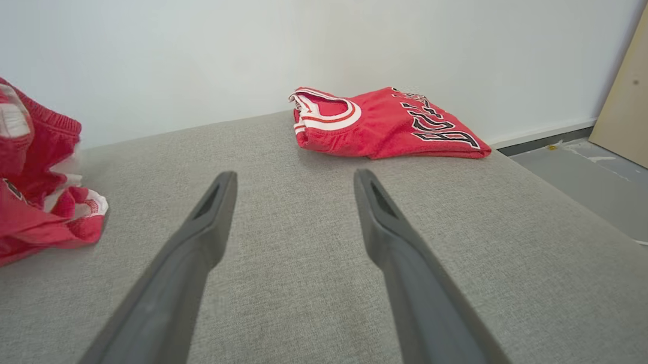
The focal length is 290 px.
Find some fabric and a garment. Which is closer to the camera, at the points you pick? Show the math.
Fabric: pixel (578, 299), depth ≈ 18.0 cm
Garment: pixel (5, 197), depth ≈ 20.5 cm
Compare the depths: 18.0 < 20.5
Answer: fabric
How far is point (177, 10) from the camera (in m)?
0.509
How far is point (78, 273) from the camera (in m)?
0.216
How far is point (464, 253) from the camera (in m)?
0.216
